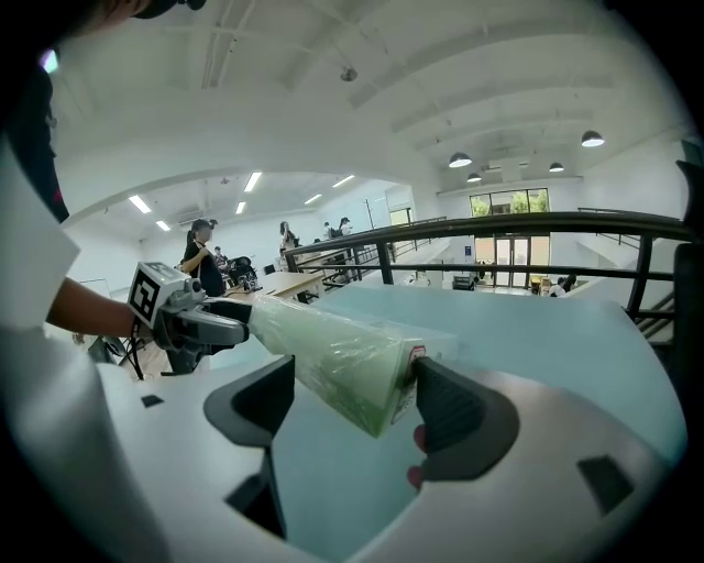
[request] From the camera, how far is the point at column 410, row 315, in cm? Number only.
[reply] 53.8
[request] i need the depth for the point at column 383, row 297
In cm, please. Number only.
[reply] 72.8
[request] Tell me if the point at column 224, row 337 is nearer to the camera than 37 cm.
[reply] yes
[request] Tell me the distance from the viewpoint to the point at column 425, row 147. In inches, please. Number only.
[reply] 170.5
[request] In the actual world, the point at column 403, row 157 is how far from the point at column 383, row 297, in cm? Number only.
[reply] 507.5
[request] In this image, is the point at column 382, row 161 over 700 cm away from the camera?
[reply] no
